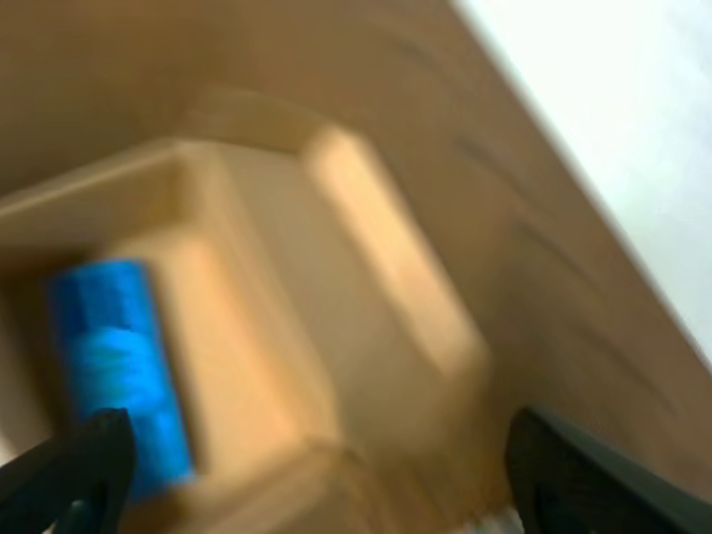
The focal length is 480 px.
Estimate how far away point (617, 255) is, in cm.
44.8
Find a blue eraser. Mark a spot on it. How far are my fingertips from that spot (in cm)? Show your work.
Where the fingertips would meet: pixel (314, 441), depth ≈ 9.5 cm
Blue eraser: pixel (107, 328), depth ≈ 29.7 cm
Forward = object depth − fingertip depth = 29.7 − 9.5 = 20.2 cm
Right of the fingertips ≈ -12.9 cm
Down from the fingertips ≈ 0.4 cm
Straight-line distance = √(forward² + right² + down²) = √(20.2² + (-12.9)² + 0.4²) = 24.0 cm
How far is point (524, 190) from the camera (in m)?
0.443
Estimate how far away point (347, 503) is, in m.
0.327
